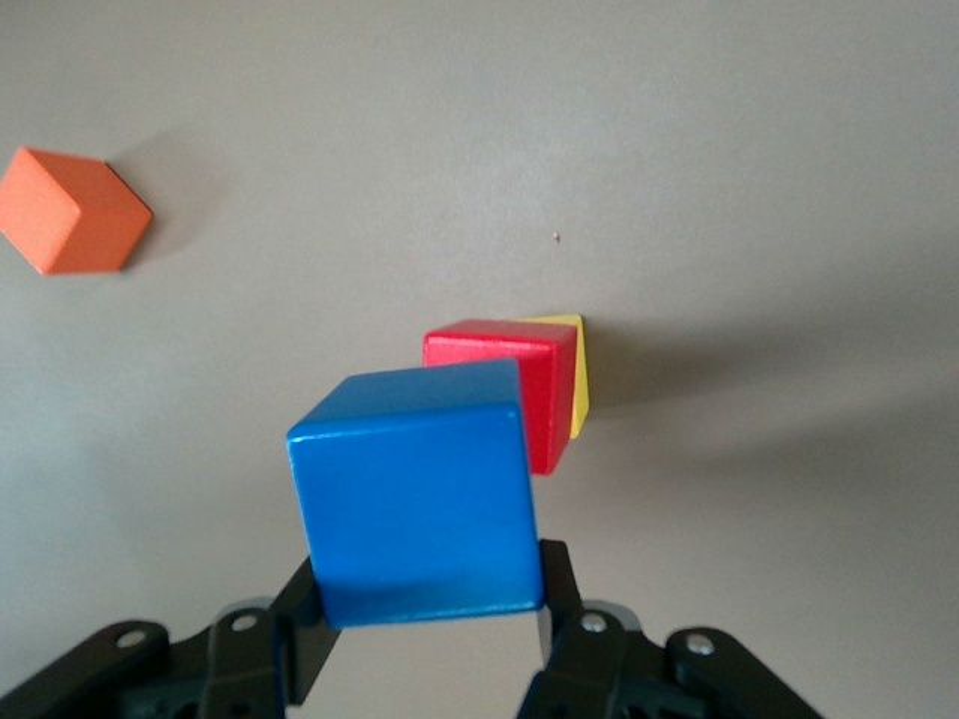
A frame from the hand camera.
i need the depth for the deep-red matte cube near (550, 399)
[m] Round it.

It's about 0.20 m away.

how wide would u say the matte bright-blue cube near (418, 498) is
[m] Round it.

Around 0.05 m, I'd say.

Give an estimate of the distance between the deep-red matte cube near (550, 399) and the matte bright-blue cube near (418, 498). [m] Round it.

About 0.08 m, straight-line.

